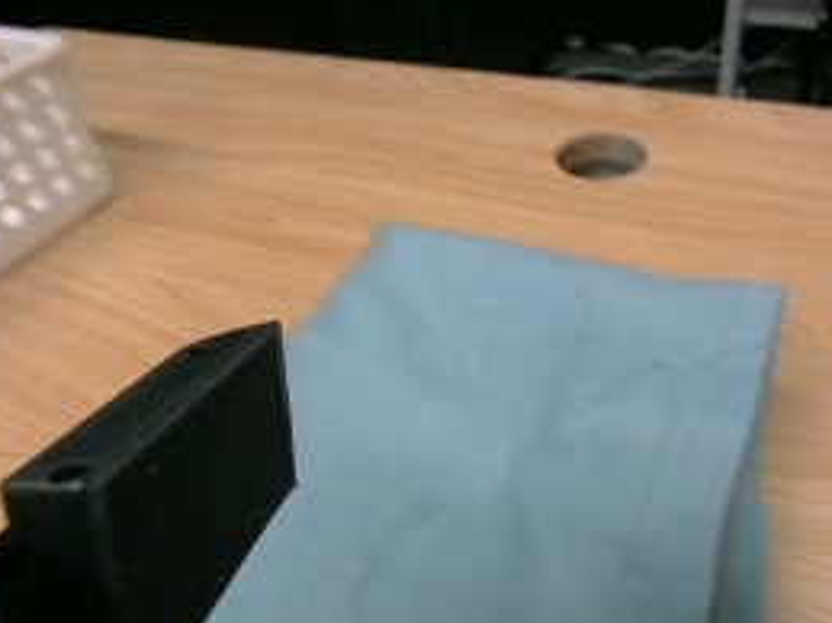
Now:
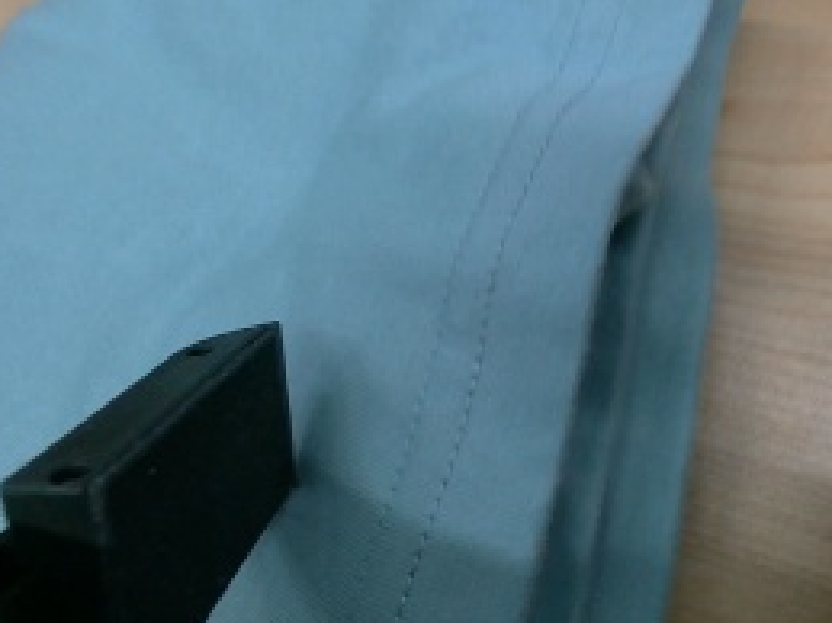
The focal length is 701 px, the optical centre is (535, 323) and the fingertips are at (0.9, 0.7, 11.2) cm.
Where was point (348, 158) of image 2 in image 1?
[545, 457]
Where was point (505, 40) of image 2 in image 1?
[644, 397]
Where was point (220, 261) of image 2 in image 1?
[453, 512]
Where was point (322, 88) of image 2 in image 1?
[519, 408]
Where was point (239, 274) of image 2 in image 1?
[469, 521]
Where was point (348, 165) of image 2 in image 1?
[544, 460]
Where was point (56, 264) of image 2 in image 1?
[339, 504]
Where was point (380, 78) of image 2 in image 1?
[564, 410]
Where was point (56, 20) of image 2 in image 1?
[327, 339]
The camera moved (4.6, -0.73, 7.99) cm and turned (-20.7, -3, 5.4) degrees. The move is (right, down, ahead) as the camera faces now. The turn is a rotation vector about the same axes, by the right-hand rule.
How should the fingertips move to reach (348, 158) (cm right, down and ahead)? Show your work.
Match in image 1: (545, 457)
Lens distortion: small
Corrected for the turn = (545, 457) rotated by (20.7, 3, -5.4) degrees = (583, 198)
Shift in x = 583 − 348 = 235 px
Pixels from centre = 583 − 535 = 48 px
Depth = (focal length × move right − pixels from centre × move ahead) / shift = (701 × 4.6 − 48 × 7.99) / 235 = (3224.6 − 383.52) / 235 = 2841.08 / 235 = 12.1 cm
Right of the camera = (x − centre x) × depth / focal length = (348 − 535) × 12.1 / 701 = -3.2 cm
Down from the camera = (y − centre y) × depth / focal length = (158 − 323) × 12.1 / 701 = -2.8 cm
Offset = (right, down, depth) − fingertips = (-3.2, -2.8, 12.1) − (0.9, 0.7, 11.2) = (-4.1, -3.5, 0.9) cm
Is that point where the fingertips would close? no
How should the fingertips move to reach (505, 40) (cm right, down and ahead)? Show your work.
Match in image 1: (644, 397)
Lens distortion: small
Corrected for the turn = (644, 397) rotated by (20.7, 3, -5.4) degrees = (681, 126)
Shift in x = 681 − 505 = 176 px
Pixels from centre = 681 − 535 = 146 px
Depth = (focal length × move right − pixels from centre × move ahead) / shift = (701 × 4.6 − 146 × 7.99) / 176 = (3224.6 − 1166.54) / 176 = 2058.06 / 176 = 11.7 cm
Right of the camera = (x − centre x) × depth / focal length = (505 − 535) × 11.7 / 701 = -0.5 cm
Down from the camera = (y − centre y) × depth / focal length = (40 − 323) × 11.7 / 701 = -4.7 cm
Offset = (right, down, depth) − fingertips = (-0.5, -4.7, 11.7) − (0.9, 0.7, 11.2) = (-1.4, -5.4, 0.5) cm
Is that point where the fingertips would close? no
